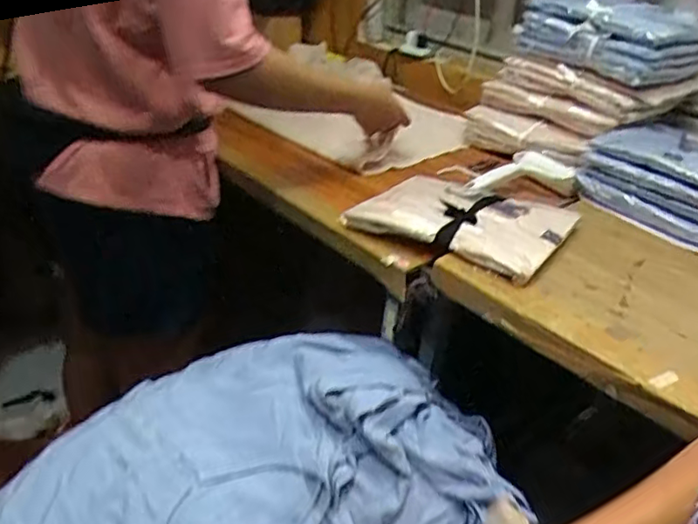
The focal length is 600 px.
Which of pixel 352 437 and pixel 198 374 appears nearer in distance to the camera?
pixel 352 437

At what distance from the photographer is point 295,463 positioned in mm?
632

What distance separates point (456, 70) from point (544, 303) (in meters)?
0.880

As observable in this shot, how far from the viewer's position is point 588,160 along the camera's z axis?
89.4cm

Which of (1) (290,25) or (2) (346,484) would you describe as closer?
(2) (346,484)

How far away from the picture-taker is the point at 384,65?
142.1 cm

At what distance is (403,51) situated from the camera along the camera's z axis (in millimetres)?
1470

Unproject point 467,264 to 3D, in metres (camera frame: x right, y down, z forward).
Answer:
(0.137, 0.003, 0.684)

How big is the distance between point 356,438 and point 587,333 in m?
0.267

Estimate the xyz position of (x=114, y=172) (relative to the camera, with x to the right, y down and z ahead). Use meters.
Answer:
(-0.303, -0.116, 0.786)

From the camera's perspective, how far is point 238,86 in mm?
810

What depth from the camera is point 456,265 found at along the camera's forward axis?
2.239 ft

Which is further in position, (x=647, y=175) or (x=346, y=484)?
(x=647, y=175)

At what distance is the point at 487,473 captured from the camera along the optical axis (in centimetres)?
62.9

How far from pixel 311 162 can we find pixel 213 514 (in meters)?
0.592

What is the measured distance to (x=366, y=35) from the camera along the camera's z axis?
154.1 cm

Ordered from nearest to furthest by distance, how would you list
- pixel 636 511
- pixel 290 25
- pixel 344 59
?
pixel 636 511, pixel 344 59, pixel 290 25

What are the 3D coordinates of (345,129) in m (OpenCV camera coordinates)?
(-0.006, -0.220, 0.993)

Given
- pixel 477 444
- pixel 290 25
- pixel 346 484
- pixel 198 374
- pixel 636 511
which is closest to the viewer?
pixel 636 511

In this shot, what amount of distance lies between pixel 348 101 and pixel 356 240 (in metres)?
0.304

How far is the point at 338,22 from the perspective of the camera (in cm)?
147.0

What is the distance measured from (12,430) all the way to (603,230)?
1.463 meters

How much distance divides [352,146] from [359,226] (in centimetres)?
33.1
